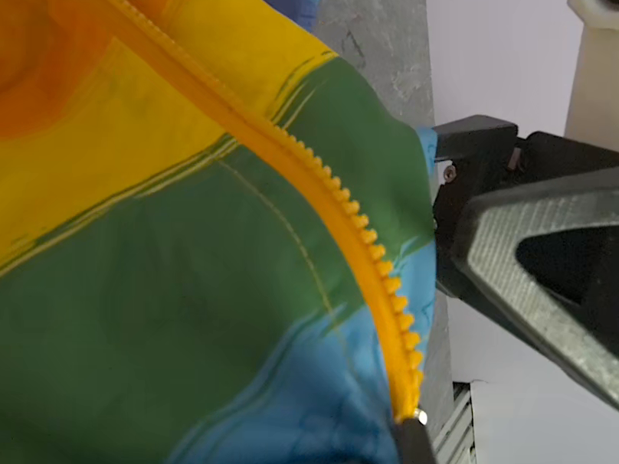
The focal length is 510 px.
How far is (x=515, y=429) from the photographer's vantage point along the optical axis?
748mm

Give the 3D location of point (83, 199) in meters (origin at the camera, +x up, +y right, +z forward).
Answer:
(0.008, -0.048, 0.120)

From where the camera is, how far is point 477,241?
4.14 inches

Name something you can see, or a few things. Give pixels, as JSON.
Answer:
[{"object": "orange-yellow zipper strip", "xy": [371, 248]}]

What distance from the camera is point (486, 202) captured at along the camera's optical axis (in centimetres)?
10.7

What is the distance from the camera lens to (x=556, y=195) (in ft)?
0.359

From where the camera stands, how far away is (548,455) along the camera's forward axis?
0.730 meters

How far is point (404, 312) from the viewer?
0.334 ft

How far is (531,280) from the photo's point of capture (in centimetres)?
11.0

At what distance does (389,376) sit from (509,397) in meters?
0.729

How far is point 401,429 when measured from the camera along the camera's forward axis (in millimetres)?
90

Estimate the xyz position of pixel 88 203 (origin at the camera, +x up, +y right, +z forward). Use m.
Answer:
(0.007, -0.047, 0.120)
